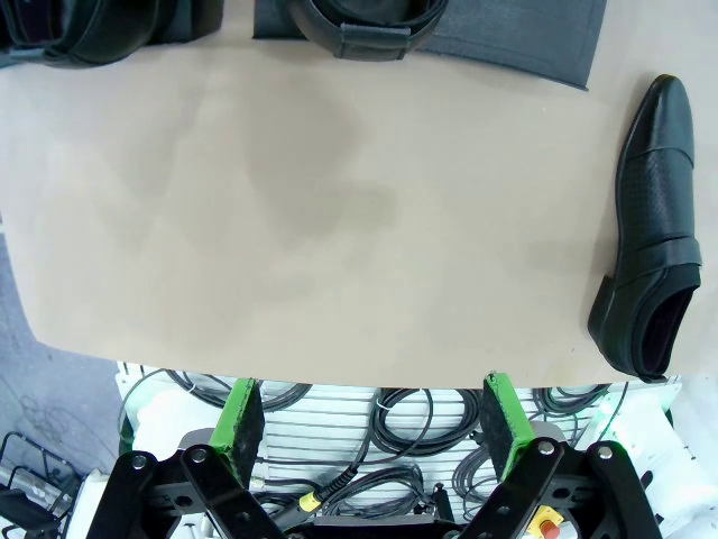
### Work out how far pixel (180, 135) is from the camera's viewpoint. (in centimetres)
27.8 centimetres

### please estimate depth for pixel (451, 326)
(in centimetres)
36.3 centimetres

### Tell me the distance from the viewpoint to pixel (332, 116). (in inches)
11.0 inches

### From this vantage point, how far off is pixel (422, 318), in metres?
0.357 metres

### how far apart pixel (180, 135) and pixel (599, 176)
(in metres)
0.350 metres

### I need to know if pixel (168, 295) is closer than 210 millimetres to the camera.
No

